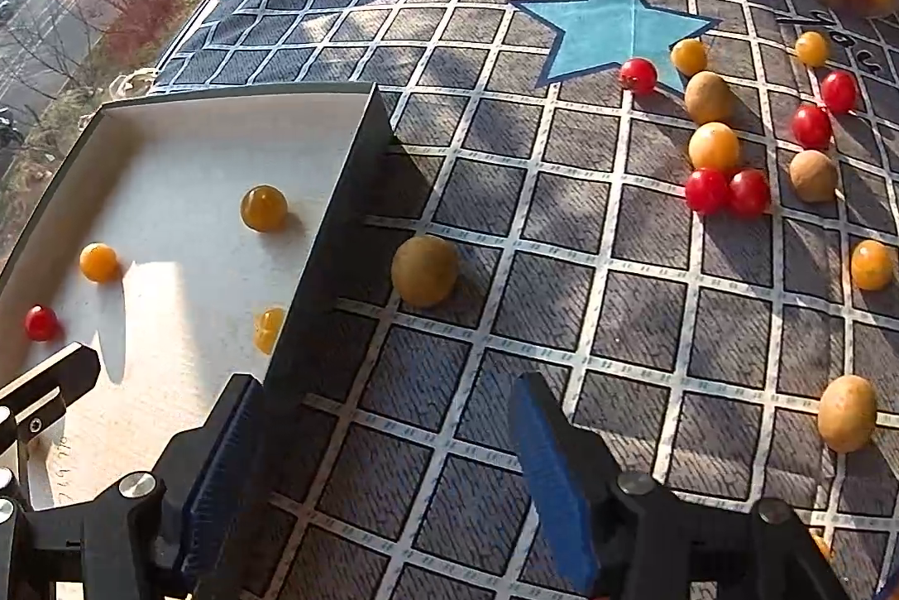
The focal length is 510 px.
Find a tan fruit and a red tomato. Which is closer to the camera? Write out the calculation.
Tan fruit: at (425, 269), depth ≈ 18.8 cm
Red tomato: at (40, 323), depth ≈ 23.8 cm
Depths: 18.8 < 23.8
Closer to the camera: tan fruit
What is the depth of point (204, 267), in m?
0.240
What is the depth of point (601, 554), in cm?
6.3
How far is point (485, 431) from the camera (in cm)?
17.0
